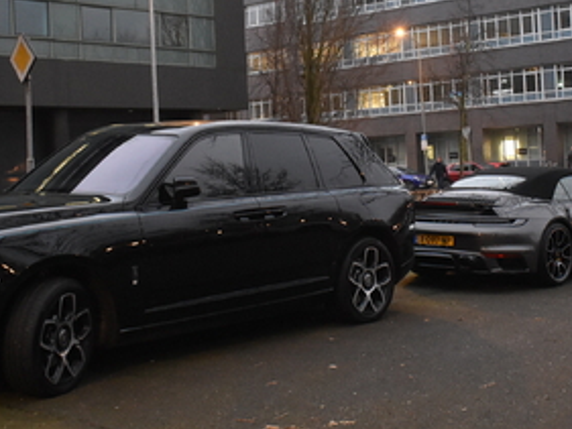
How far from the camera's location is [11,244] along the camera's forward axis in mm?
5428

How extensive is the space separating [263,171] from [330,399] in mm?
2263

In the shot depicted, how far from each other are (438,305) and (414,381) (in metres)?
3.02

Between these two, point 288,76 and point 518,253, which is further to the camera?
point 288,76

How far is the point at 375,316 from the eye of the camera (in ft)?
26.0

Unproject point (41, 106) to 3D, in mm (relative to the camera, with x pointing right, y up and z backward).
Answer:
(-8124, 3621, -29679)

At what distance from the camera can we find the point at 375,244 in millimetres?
7900

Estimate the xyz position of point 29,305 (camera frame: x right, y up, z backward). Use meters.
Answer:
(-1.56, -0.55, -5.49)

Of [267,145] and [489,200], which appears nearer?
[267,145]

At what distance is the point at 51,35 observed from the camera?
97.1ft

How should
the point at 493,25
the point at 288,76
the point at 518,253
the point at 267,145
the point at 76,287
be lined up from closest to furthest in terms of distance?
the point at 76,287
the point at 267,145
the point at 518,253
the point at 288,76
the point at 493,25

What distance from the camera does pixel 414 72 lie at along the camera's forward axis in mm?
61567

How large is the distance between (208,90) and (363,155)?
26.0 metres

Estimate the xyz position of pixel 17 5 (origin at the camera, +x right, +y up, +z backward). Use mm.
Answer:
(-8700, 6823, -28742)

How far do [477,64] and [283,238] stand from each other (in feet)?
170

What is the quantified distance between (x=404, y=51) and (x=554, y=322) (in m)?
55.5

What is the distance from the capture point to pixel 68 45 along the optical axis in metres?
29.9

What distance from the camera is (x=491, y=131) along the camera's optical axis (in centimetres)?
5983

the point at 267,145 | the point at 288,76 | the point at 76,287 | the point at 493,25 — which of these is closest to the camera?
the point at 76,287

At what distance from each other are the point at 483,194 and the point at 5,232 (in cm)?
603

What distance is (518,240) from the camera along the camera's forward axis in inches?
375

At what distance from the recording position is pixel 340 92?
32.2 meters
